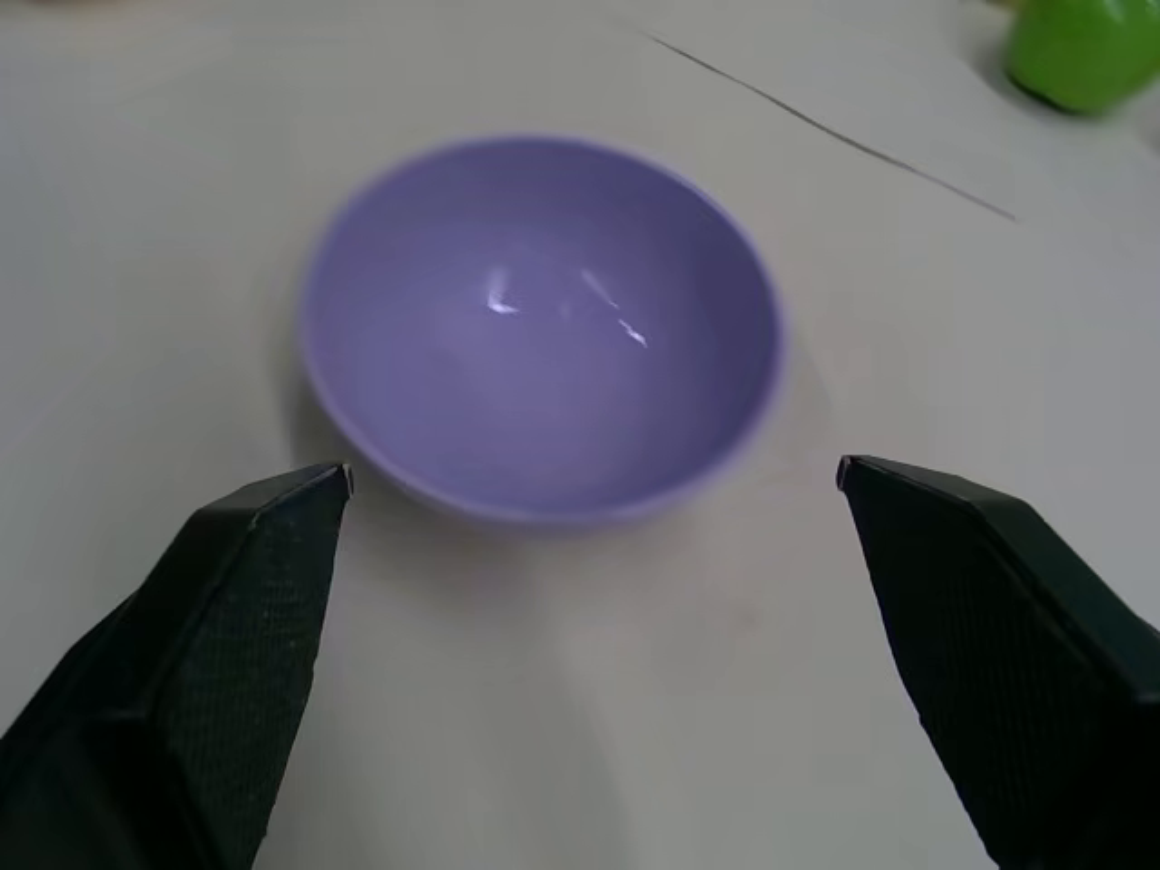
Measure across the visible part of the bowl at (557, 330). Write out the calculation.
Physical size ≈ 13.1 cm
Edges: (301, 330), (780, 330)
Size in the image = 780 − 301 = 479 px
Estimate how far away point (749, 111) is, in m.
0.337
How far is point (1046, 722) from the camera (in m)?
0.062
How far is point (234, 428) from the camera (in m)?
0.223
